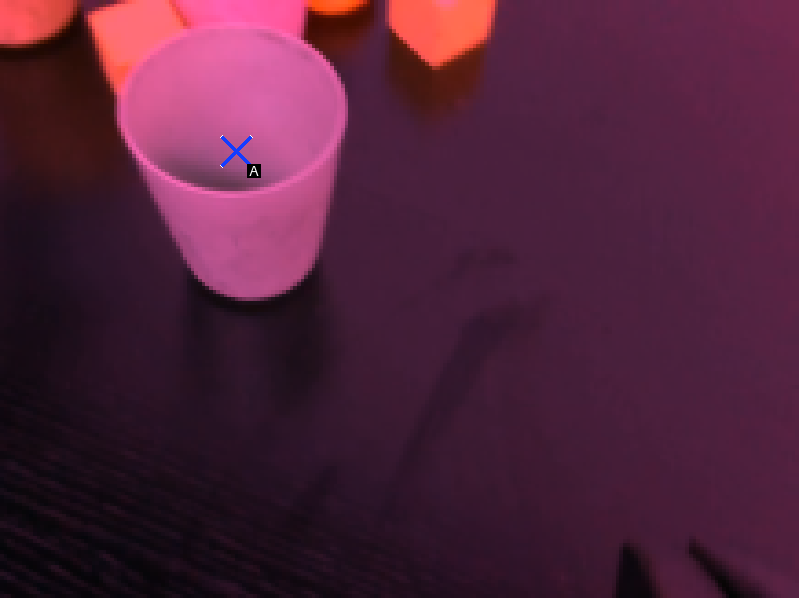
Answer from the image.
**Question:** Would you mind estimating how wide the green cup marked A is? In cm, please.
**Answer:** 7.6 cm

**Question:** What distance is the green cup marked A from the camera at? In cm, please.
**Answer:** 36.9 cm

